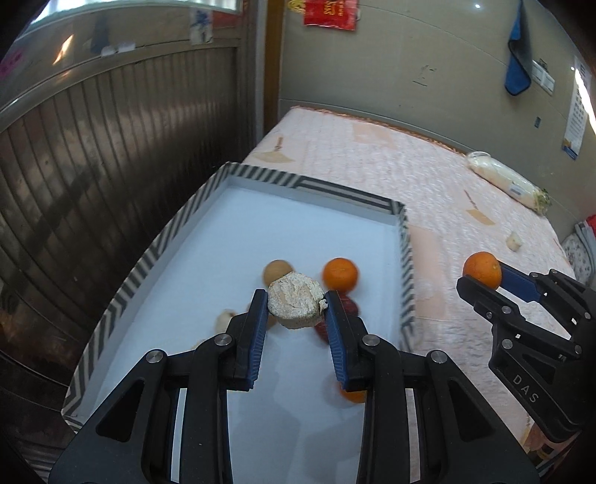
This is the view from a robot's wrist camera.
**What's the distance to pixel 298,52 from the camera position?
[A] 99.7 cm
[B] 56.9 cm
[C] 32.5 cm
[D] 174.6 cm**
B

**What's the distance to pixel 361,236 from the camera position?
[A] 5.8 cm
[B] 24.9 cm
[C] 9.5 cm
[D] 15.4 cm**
B

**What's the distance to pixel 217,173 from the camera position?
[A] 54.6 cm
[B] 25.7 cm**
B

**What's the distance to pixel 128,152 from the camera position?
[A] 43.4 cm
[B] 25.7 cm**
B

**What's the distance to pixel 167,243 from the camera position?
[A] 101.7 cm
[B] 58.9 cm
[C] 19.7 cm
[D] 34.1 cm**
C

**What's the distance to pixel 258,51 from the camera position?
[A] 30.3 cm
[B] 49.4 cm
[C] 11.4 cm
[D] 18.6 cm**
B

